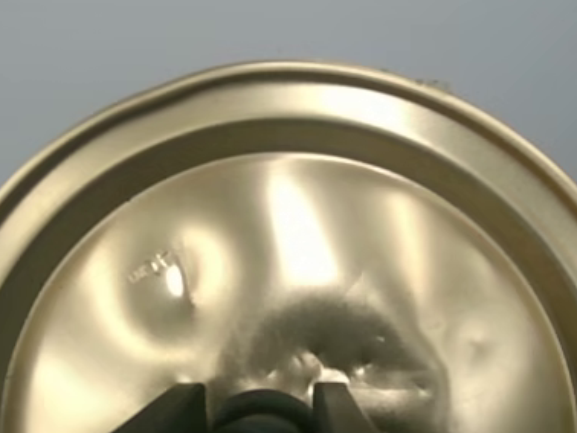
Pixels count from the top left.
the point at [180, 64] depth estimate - 0.312m
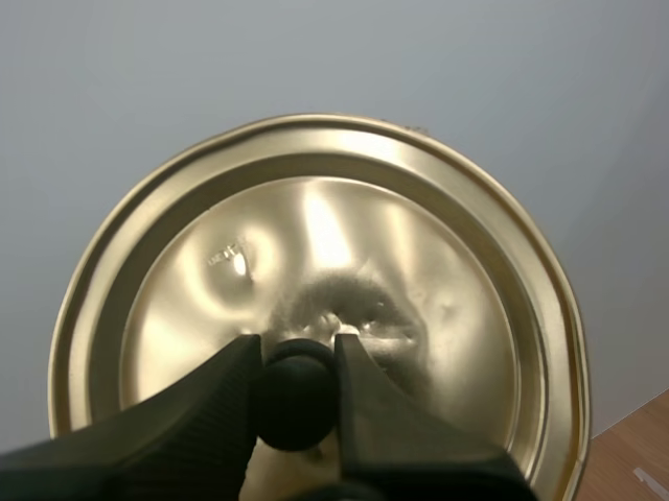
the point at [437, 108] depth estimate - 0.340m
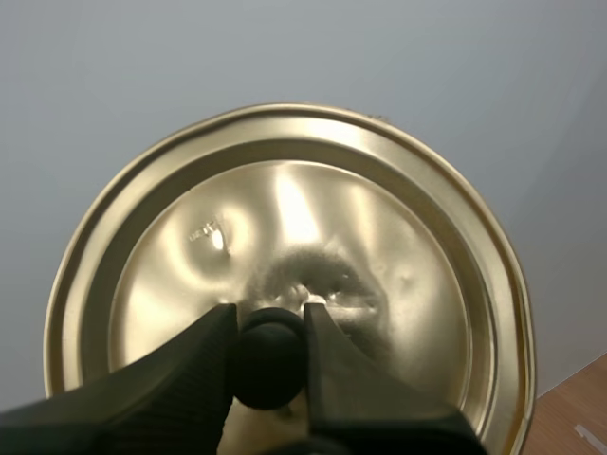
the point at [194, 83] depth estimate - 0.290m
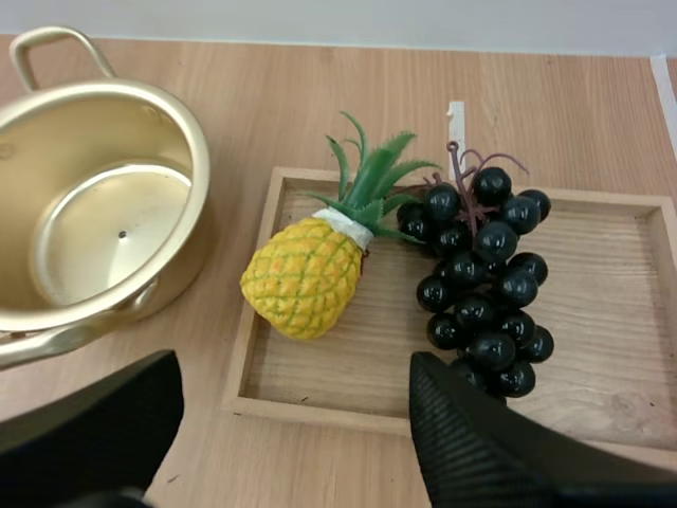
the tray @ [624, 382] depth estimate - 0.232m
